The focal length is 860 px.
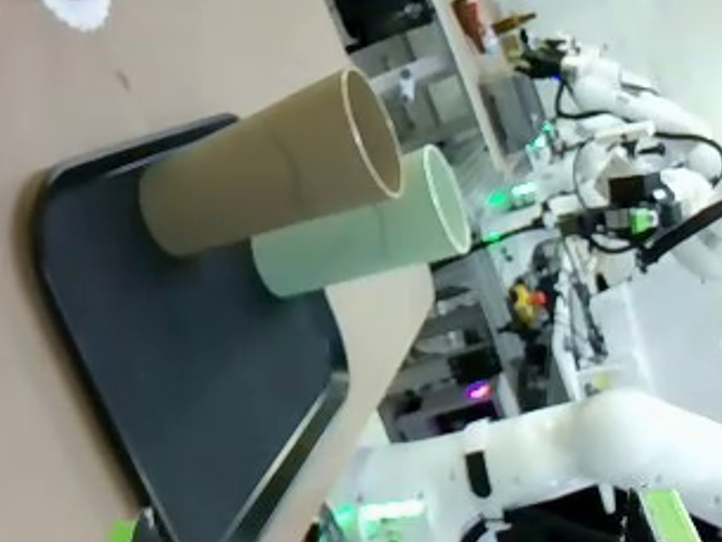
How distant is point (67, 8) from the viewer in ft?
1.740

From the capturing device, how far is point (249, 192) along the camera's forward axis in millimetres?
518

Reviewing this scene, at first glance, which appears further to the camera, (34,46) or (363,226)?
(363,226)

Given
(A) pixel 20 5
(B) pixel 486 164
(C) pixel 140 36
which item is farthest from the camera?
(B) pixel 486 164

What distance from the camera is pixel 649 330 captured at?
8.245ft

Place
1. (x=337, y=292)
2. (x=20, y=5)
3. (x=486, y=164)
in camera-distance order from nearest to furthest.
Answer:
(x=20, y=5) < (x=337, y=292) < (x=486, y=164)

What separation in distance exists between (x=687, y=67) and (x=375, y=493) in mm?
4607

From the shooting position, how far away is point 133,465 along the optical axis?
0.449 m

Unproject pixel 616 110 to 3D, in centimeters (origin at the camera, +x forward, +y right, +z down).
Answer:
(237.6, 73.6, -45.6)

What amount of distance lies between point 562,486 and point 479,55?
1635 millimetres

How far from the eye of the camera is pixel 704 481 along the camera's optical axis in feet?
2.921

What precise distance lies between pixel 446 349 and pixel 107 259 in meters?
2.354

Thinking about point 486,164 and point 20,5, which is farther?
point 486,164

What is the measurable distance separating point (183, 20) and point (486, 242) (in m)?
1.700

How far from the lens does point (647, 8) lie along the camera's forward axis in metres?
4.890

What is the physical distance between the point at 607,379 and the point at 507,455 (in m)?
1.605

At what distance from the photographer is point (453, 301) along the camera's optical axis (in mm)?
2771

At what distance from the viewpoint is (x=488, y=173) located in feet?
8.232

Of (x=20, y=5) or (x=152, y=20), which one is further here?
(x=152, y=20)

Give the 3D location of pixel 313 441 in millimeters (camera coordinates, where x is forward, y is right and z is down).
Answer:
(662, -36, 133)

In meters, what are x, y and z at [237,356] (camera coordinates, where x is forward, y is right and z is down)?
(0.612, -0.088, 0.061)

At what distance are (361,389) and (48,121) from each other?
0.424 m

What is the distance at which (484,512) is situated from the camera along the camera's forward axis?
102.4cm
